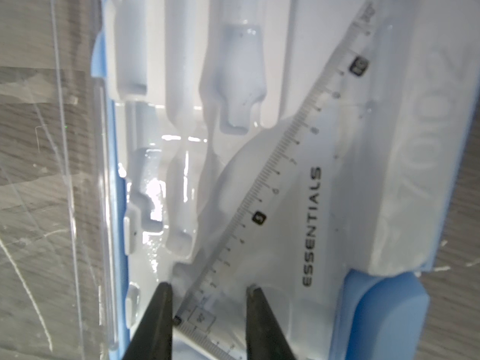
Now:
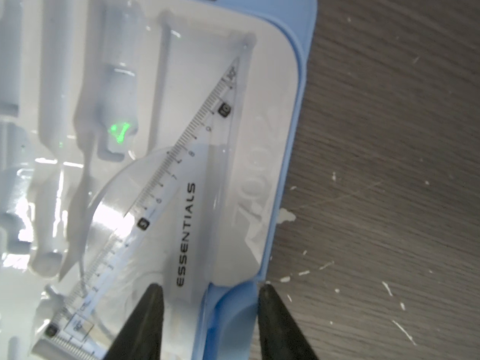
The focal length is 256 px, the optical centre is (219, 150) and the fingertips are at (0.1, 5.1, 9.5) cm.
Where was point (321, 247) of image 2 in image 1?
[470, 238]
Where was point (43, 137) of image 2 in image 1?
[169, 112]
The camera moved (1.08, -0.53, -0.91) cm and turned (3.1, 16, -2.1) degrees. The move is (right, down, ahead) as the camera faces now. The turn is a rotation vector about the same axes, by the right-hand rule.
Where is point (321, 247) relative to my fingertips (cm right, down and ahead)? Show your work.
In image 1: (470, 238)
Lens distortion: small
Corrected for the turn = (470, 238) rotated by (-3.1, -16, 2.1) degrees = (358, 242)
Shift in x = 358 - 321 = 37 px
Pixels from centre = 358 - 219 = 139 px
Depth = (focal length · move right - pixels from centre · move ahead) / shift = (256 · 1.08 - 139 · (-0.91)) / 37 = (276.48 - (-126.49)) / 37 = 402.97 / 37 = 10.9 cm
Right of the camera ≈ 4.4 cm
Down from the camera ≈ 3.9 cm
From the fingertips = (right, down, depth) - fingertips = (4.4, 3.9, 10.9) - (0.1, 5.1, 9.5) = (4.3, -1.2, 1.4) cm
Would the fingertips close on that exact spot? no
